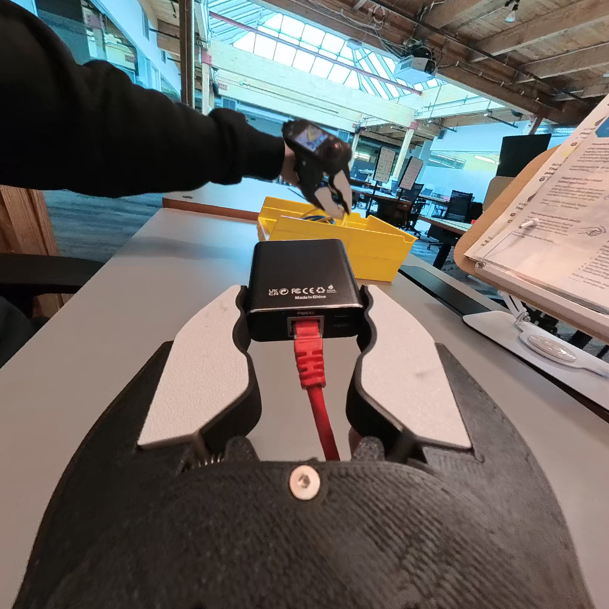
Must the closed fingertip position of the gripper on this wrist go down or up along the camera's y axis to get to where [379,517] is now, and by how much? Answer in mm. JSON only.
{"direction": "down", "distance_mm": 46}

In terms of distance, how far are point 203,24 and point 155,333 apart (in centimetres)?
686.2

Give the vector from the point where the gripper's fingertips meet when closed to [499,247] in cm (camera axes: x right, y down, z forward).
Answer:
(29.2, -7.8, 23.9)

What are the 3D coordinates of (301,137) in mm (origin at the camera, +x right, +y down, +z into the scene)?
(-5, -242, 370)

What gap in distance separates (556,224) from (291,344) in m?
0.395

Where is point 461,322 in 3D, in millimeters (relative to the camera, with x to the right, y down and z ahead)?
(275, 31, 448)

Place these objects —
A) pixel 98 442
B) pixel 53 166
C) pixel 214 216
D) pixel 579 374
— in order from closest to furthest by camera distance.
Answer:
pixel 98 442 → pixel 53 166 → pixel 579 374 → pixel 214 216

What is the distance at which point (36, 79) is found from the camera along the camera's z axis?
257 millimetres

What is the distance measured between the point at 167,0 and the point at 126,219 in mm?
4901

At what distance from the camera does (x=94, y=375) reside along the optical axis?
8.22 inches

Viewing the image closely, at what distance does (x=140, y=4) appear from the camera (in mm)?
4731

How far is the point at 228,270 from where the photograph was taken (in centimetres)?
43.9

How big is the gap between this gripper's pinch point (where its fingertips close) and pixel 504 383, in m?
0.317

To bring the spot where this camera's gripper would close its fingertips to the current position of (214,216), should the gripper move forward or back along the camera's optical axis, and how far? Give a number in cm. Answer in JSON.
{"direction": "forward", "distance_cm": 59.4}

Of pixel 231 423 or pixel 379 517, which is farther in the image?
pixel 231 423

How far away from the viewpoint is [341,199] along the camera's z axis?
473 millimetres

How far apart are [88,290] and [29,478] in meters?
0.224

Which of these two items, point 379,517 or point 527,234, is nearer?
point 379,517

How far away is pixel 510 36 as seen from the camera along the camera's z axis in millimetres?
4103

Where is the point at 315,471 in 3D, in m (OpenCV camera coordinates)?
(0.002, 0.034, 0.052)

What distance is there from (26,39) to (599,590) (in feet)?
2.063

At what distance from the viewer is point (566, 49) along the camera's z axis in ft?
14.040

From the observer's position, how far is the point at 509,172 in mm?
1640

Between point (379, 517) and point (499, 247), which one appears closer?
point (379, 517)

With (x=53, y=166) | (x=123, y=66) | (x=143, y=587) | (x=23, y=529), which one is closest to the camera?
(x=143, y=587)

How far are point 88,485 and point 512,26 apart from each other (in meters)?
6.873

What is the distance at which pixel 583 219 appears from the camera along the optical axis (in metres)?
0.329
